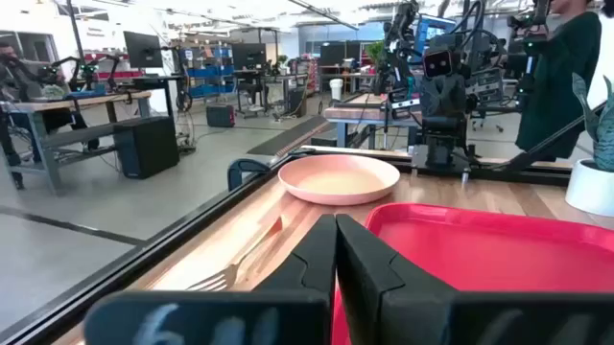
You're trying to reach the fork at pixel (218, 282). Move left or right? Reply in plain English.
Left.
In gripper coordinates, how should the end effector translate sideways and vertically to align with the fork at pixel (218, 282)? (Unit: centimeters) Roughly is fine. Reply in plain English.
It's 12 cm to the left and 19 cm down.
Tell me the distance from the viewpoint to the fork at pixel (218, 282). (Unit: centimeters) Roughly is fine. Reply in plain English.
That's 37 cm.
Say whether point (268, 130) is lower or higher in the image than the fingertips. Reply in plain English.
In the image, point (268, 130) appears higher than the fingertips.
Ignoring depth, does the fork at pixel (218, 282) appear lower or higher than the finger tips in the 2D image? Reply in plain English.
In the 2D image, the fork at pixel (218, 282) appears lower than the finger tips.
